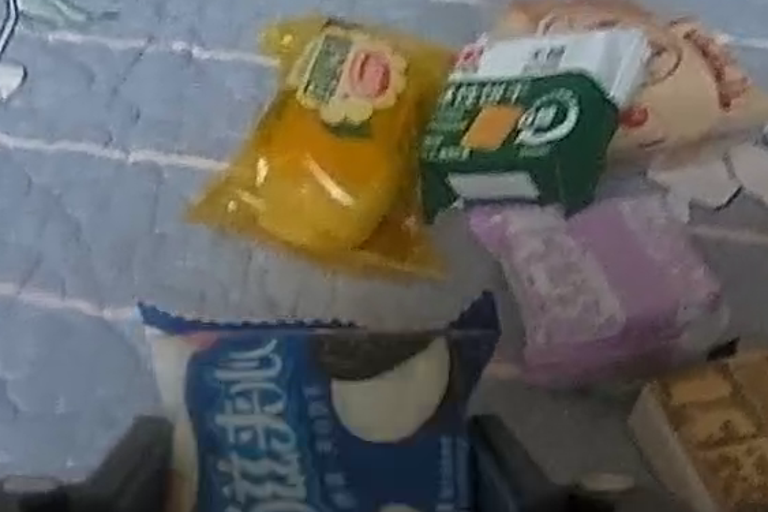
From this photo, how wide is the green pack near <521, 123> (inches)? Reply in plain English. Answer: Measured across, the green pack near <521, 123> comes to 2.3 inches.
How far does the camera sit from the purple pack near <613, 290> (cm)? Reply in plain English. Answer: The z-distance from the camera to the purple pack near <613, 290> is 25.3 centimeters.
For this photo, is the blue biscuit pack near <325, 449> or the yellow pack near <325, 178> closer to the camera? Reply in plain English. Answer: The nearer to the camera, of the blue biscuit pack near <325, 449> and the yellow pack near <325, 178>, is the blue biscuit pack.
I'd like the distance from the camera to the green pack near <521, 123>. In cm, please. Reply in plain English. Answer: The estimated depth of the green pack near <521, 123> from the camera is 28.7 centimeters.
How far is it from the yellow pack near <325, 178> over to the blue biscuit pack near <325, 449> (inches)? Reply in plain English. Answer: The actual distance between the yellow pack near <325, 178> and the blue biscuit pack near <325, 449> is close to 5.8 inches.
